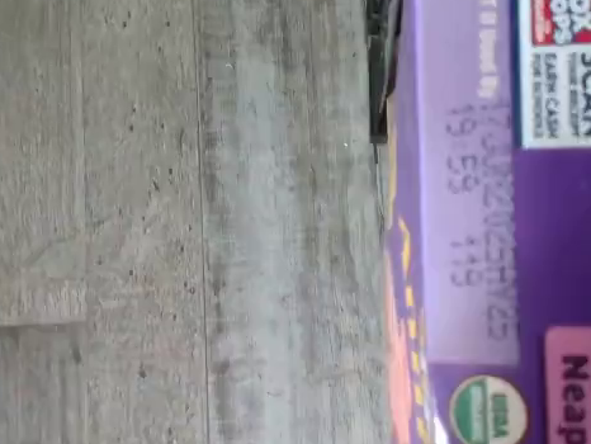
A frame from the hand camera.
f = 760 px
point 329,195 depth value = 37.7 cm
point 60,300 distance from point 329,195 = 13.9 cm
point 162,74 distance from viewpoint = 38.5 cm
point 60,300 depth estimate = 38.2 cm
